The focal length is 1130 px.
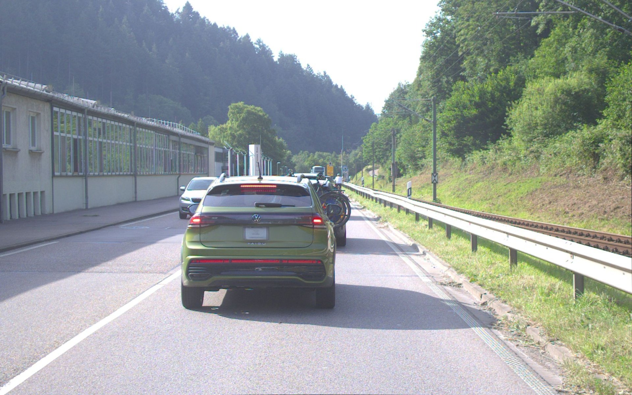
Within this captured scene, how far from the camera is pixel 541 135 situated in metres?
72.9

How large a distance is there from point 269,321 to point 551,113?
63772mm

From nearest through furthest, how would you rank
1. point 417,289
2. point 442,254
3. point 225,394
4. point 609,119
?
point 225,394 < point 417,289 < point 442,254 < point 609,119

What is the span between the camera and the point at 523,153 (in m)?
79.6

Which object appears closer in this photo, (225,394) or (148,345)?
(225,394)

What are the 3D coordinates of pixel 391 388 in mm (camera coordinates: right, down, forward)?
(567, 1419, 8272)

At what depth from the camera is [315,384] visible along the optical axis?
8.49 m

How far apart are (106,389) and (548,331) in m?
4.54

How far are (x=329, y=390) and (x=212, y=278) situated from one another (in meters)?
3.57

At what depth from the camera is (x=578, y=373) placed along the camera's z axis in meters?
8.73

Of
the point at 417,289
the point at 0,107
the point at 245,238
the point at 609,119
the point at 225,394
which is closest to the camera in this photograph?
the point at 225,394

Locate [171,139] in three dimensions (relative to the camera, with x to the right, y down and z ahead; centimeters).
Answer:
(-843, -317, 6679)

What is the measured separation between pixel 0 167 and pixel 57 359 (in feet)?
79.0

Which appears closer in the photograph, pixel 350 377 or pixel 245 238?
pixel 350 377

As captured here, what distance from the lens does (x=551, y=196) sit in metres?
57.9

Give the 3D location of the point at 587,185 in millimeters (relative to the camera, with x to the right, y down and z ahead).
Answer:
(13500, -404, 55671)

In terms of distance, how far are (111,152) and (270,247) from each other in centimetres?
3763

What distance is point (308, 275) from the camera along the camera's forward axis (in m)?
11.4

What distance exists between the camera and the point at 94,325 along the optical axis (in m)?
11.5

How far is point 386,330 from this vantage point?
11.2m

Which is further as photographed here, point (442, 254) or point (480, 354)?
point (442, 254)

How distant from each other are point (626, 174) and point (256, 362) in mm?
47063

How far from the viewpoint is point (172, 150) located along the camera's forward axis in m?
67.3
